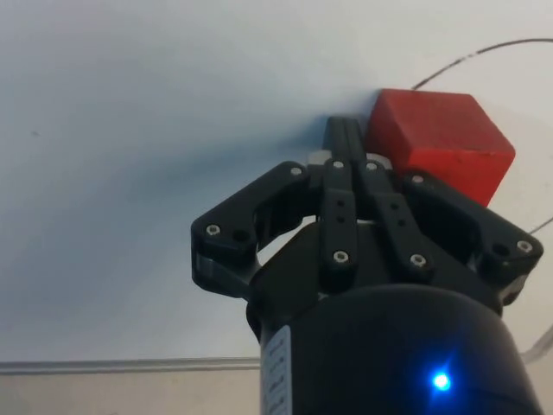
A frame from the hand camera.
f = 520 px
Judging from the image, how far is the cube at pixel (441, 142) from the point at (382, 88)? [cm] around 4.9 cm
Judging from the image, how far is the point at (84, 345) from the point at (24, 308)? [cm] around 5.4 cm
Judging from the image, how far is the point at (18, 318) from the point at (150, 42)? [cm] around 21.4 cm
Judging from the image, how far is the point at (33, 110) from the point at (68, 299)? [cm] around 13.9 cm
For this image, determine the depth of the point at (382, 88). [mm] around 258 mm
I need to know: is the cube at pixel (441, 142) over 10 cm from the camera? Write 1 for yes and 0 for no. 1
